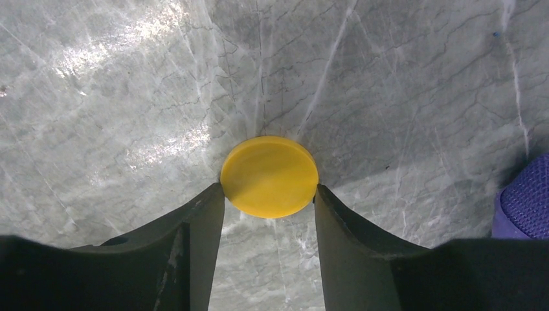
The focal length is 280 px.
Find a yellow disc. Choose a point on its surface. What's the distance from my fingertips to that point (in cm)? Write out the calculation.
Where the fingertips would meet: at (268, 189), depth ~ 14.9 cm
Yellow disc: at (269, 173), depth ~ 13.9 cm
Ahead = object depth - fingertip depth = 13.9 - 14.9 = -1.0 cm
Right of the fingertips ~ 0.1 cm
Down from the fingertips ~ -0.9 cm
Straight-line distance = sqrt(ahead**2 + right**2 + down**2) = sqrt((-1.0)**2 + 0.1**2 + (-0.9)**2) = 1.3 cm
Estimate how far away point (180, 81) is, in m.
0.120
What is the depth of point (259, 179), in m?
0.141
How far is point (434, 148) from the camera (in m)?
0.139
